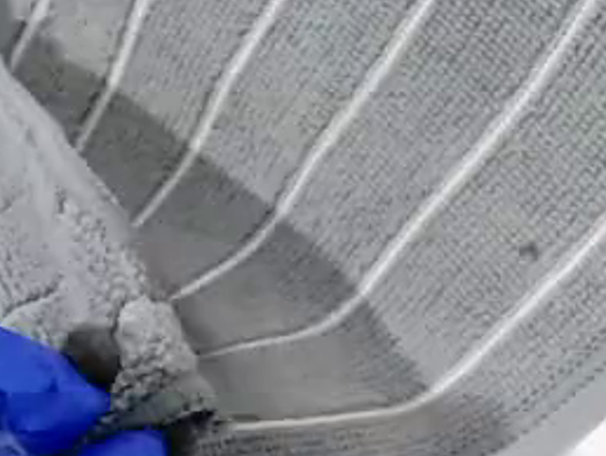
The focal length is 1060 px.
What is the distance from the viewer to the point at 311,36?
176 mm

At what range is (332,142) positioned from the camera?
0.177 meters

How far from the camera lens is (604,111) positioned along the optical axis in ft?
0.495

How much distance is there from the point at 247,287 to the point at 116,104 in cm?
4.4

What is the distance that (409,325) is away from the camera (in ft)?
0.563

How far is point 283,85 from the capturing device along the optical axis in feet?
0.591

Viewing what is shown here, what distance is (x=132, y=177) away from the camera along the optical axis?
0.201 m

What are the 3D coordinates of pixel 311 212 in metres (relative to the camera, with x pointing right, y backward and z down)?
(0.001, -0.181, -0.003)

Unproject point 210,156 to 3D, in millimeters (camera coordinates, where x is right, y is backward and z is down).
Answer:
(-17, -191, -13)

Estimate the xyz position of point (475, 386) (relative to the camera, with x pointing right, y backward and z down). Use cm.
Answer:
(2.7, -16.5, 2.5)

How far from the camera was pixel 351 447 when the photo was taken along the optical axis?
16.3cm

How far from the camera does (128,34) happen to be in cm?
19.5

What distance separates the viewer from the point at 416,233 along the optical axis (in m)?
0.170
